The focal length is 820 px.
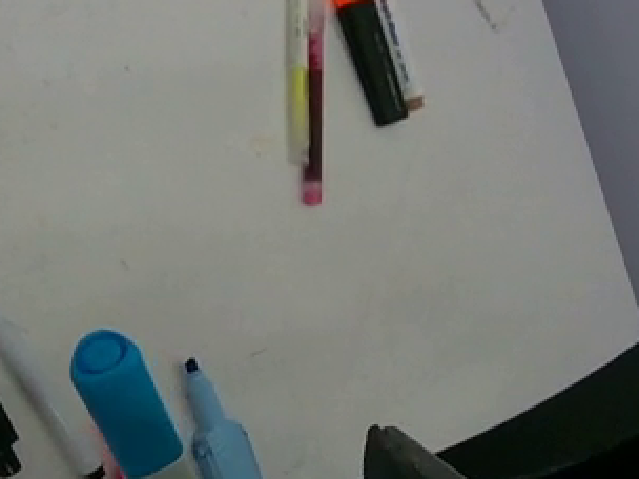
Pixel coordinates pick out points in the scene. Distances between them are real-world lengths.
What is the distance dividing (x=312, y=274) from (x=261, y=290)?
37 millimetres

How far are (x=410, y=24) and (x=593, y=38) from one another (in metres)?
0.239

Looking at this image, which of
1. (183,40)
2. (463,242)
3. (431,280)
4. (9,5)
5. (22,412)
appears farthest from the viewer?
(463,242)

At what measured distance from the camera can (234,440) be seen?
357 mm

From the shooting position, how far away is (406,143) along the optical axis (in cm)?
51.4

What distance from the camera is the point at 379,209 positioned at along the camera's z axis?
482 millimetres

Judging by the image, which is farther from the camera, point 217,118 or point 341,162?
point 341,162

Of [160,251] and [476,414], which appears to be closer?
[160,251]

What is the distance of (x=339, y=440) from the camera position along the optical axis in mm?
418

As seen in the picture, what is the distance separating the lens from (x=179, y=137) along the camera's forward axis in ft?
1.278

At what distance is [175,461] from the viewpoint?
0.501 feet

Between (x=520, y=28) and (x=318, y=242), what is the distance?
0.994 feet

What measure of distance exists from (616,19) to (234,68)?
405mm

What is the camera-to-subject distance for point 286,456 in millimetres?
391

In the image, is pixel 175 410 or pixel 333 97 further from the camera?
pixel 333 97

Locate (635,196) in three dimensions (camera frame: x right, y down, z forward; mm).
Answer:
(263, -34, 720)

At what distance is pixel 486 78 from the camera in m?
0.598

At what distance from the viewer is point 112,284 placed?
0.345 meters

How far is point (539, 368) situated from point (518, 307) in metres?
0.044

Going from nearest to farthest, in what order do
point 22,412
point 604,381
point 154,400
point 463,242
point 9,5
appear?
1. point 154,400
2. point 604,381
3. point 22,412
4. point 9,5
5. point 463,242

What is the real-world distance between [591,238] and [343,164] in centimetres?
27.5

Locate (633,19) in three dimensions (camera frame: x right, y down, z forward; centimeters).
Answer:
(24.8, -17.3, 69.4)

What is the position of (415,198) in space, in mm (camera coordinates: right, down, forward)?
(57, -24, 509)
